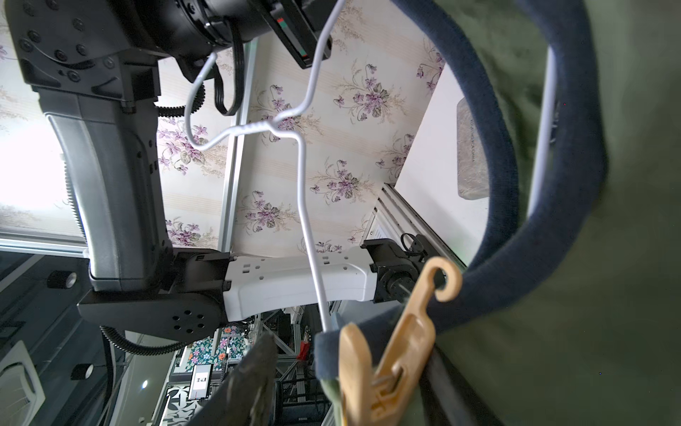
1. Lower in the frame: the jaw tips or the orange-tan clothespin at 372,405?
the orange-tan clothespin at 372,405
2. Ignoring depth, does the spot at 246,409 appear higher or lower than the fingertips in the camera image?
lower
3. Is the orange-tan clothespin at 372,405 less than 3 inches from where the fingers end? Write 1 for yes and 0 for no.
1
